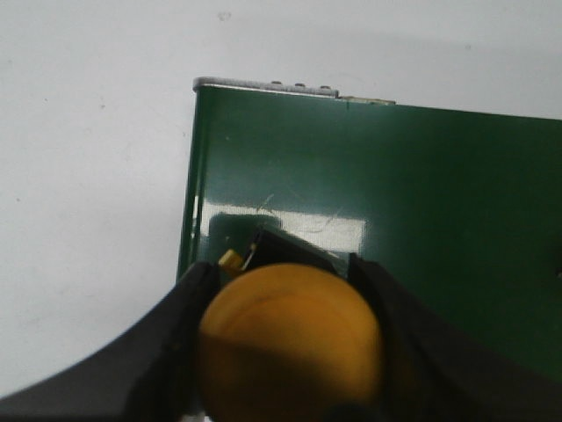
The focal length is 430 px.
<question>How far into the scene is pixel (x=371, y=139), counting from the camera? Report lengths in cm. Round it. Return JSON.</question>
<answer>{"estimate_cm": 24}</answer>
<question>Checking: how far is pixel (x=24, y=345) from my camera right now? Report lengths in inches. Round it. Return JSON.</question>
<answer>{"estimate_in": 11}</answer>
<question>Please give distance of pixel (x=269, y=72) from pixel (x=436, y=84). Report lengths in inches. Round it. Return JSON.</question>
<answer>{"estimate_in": 5}</answer>
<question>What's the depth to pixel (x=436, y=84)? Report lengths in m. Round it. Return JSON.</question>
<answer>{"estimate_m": 0.31}</answer>
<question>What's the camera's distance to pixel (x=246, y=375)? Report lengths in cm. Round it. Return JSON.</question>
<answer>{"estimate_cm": 9}</answer>
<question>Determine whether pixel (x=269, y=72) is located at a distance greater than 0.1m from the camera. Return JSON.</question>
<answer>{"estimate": true}</answer>
